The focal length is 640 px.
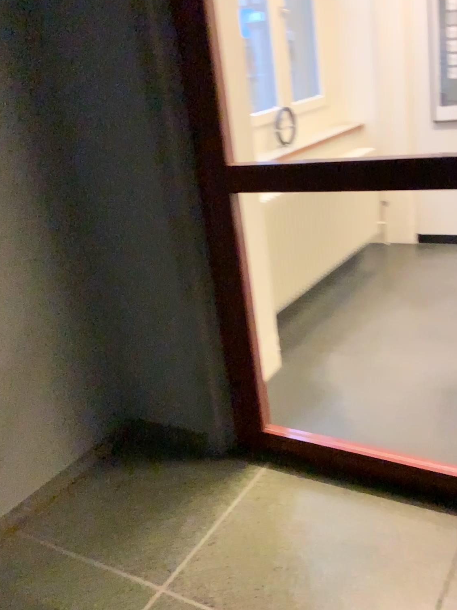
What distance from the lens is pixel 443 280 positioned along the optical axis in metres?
3.78

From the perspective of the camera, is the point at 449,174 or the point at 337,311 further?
the point at 337,311

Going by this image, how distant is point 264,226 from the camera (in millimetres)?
3342

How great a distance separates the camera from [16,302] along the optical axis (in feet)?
7.27

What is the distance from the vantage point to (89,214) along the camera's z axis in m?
2.37

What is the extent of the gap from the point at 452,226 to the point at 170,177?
2956 millimetres

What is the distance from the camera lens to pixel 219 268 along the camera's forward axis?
218 centimetres

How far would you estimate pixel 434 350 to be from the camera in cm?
298

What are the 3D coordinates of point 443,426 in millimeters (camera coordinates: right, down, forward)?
(806, 455, 2415)

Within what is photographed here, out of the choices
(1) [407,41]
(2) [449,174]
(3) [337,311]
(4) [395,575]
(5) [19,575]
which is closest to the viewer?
(2) [449,174]

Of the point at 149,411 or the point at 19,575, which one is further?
the point at 149,411

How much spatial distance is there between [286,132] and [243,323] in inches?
87.7

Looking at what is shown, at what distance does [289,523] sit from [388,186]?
109 centimetres

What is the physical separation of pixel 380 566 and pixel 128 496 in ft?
3.01

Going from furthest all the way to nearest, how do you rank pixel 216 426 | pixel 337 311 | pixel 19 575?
pixel 337 311, pixel 216 426, pixel 19 575

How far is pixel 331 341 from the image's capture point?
3.25 meters

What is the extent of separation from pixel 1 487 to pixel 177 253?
1001 mm

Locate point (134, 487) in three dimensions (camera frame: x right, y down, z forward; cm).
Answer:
(-34, 66, 235)

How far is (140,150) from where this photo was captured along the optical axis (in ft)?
6.99

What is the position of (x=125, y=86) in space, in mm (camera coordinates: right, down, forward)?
(-328, -695, 2038)

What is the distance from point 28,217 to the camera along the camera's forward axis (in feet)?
7.32

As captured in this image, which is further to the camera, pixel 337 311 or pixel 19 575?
pixel 337 311

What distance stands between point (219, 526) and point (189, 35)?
154 cm
